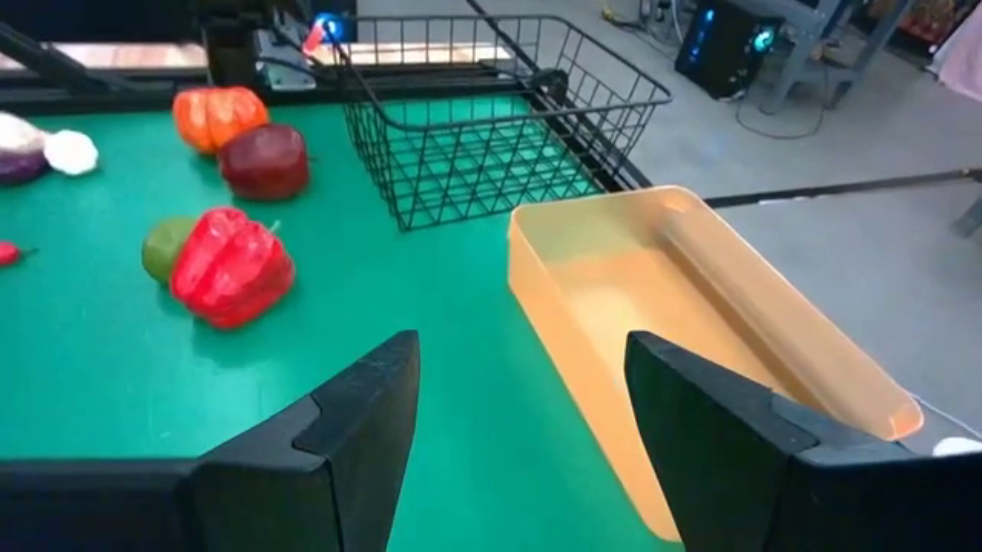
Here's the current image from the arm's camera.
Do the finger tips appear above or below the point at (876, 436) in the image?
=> above
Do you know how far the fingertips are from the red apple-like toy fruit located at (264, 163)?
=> 15.5 inches
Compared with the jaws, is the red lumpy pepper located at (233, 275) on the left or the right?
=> left
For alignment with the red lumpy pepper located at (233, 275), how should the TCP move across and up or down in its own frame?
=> 7.1 inches to the left, 2.5 inches down
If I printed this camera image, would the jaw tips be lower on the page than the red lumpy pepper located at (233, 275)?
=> yes
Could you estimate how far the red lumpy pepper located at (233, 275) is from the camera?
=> 13.0 inches
